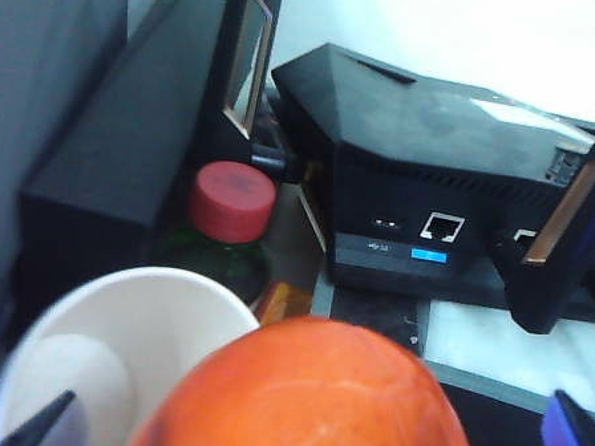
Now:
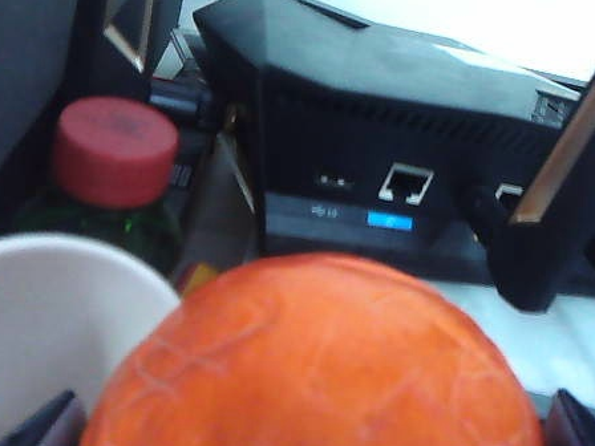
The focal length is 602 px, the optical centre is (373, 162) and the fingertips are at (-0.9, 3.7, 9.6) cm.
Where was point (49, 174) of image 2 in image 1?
[186, 216]
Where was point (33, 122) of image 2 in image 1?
[173, 178]
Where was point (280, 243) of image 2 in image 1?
[344, 270]
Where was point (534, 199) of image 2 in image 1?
[541, 245]
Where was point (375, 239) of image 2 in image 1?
[416, 269]
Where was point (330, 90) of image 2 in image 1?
[386, 160]
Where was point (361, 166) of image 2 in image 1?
[407, 213]
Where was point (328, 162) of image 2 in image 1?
[382, 210]
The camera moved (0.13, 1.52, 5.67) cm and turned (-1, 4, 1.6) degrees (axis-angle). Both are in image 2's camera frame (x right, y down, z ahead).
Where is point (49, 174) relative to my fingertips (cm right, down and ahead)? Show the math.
In image 1: (186, 216)
Lens distortion: small
Corrected for the turn = (186, 216) rotated by (1, -4, -1.6) degrees = (141, 213)
Parallax in x = 141 − 49 = 92 px
Pixels from centre = 141 − 373 = -232 px
Depth = (focal length × move right − pixels from centre × move ahead) / parallax = (602 × 0.13 − (-232) × 5.67) / 92 = (78.26 − (-1315.44)) / 92 = 1393.7 / 92 = 15.1 cm
Right of the camera = (x − centre x) × depth / focal length = (49 − 373) × 15.1 / 602 = -8.1 cm
Down from the camera = (y − centre y) × depth / focal length = (174 − 162) × 15.1 / 602 = 0.3 cm
Offset = (right, down, depth) − fingertips = (-8.1, 0.3, 15.1) − (-0.9, 3.7, 9.6) = (-7.2, -3.4, 5.5) cm
Is that point where the fingertips would close? no
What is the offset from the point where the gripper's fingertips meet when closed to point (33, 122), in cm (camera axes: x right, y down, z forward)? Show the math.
In image 1: (173, 178)
Lens distortion: small
Corrected for the turn = (173, 178) rotated by (1, -4, -1.6) degrees = (126, 174)
Parallax in x = 126 − 33 = 93 px
Pixels from centre = 126 − 373 = -247 px
Depth = (focal length × move right − pixels from centre × move ahead) / parallax = (602 × 0.13 − (-247) × 5.67) / 93 = (78.26 − (-1400.49)) / 93 = 1478.75 / 93 = 15.9 cm
Right of the camera = (x − centre x) × depth / focal length = (33 − 373) × 15.9 / 602 = -9.0 cm
Down from the camera = (y − centre y) × depth / focal length = (122 − 162) × 15.9 / 602 = -1.1 cm
Offset = (right, down, depth) − fingertips = (-9.0, -1.1, 15.9) − (-0.9, 3.7, 9.6) = (-8.1, -4.8, 6.3) cm
Is that point where the fingertips would close? no
